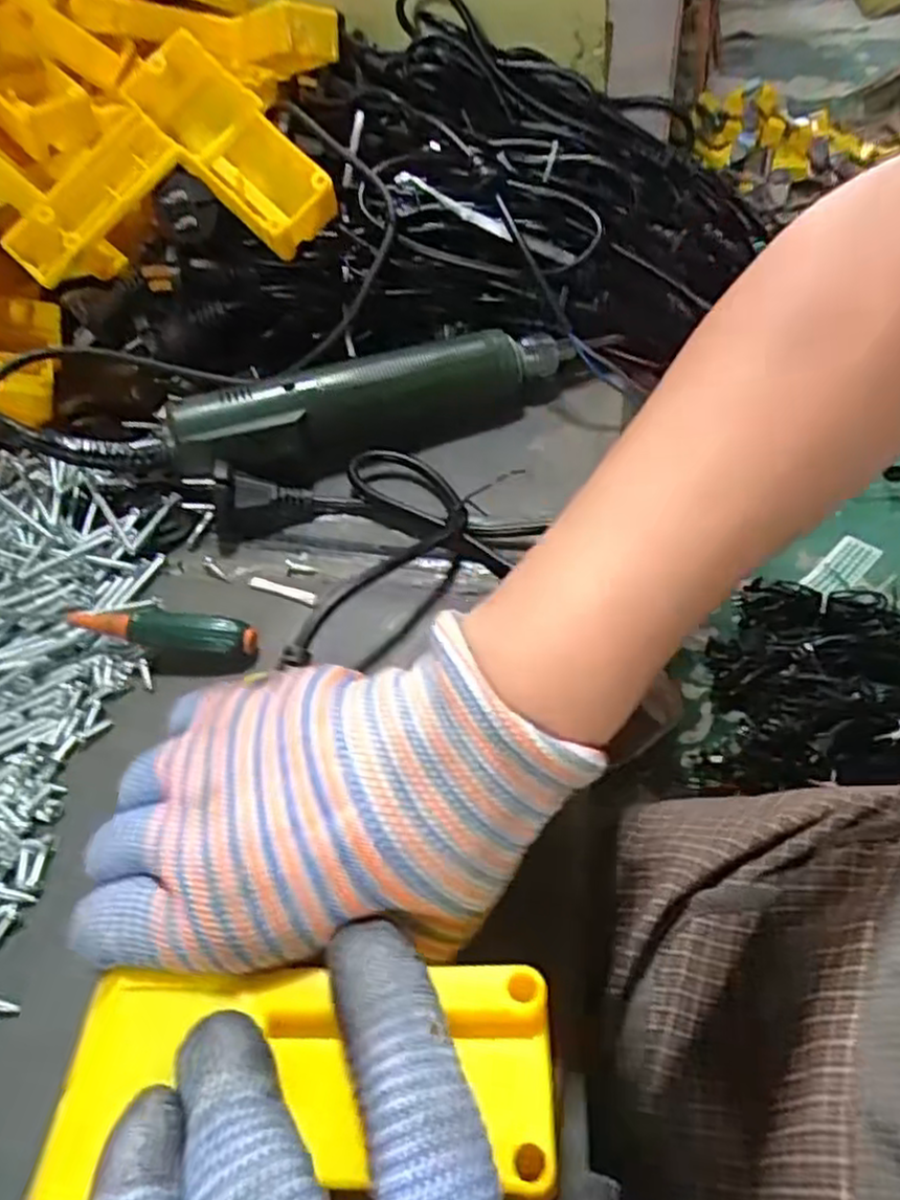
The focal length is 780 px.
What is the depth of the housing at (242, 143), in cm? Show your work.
Opposite edges: (143, 61), (317, 234)
Physical size across the view ~ 12.7 cm
Size in pixels = sqrt((317 - 143)**2 + (234 - 61)**2) = 245 px
Depth = focal length * physical size / size in pixels = 780 * 12.7 / 245 = 40.4 cm
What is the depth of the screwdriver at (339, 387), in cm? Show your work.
Opposite edges: (171, 441), (571, 352)
Physical size across the view ~ 21.2 cm
Size in pixels = sqrt((571 - 171)**2 + (441 - 352)**2) = 410 px
Depth = focal length * physical size / size in pixels = 780 * 21.2 / 410 = 40.3 cm
